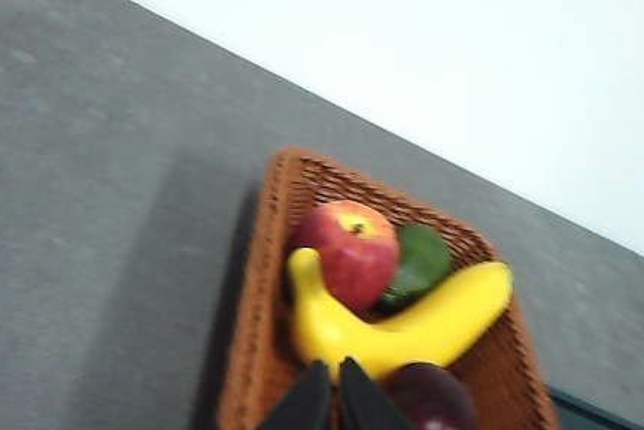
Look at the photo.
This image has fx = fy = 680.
**What is the distance that the fingertips are from the wicker basket at 251,350?**
about 7.6 inches

**To point the jaws dead-on at the plum at 436,411, how much should they move horizontally and vertically in the gripper's frame?**
1.9 inches right and 5.3 inches down

**Which direction and how far sideways to align the fingertips with the green fruit at 421,263?**
2.3 inches right

**how much left or right till im lined up with the red apple at 349,250**
0.3 inches right

**What's the straight-line gap from fingertip to the yellow banana at 401,327?**
about 11.1 inches

